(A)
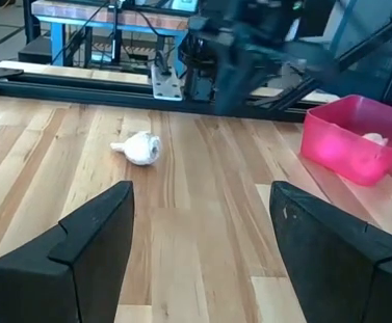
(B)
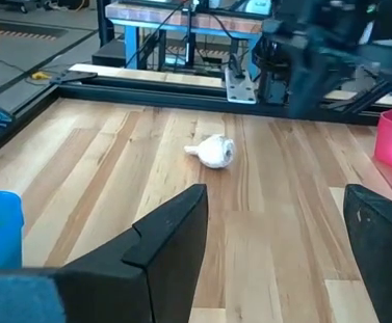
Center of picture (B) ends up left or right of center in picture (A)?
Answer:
left
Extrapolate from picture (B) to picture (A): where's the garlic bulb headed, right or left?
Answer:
left
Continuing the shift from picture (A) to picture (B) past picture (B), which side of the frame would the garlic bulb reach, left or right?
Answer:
right
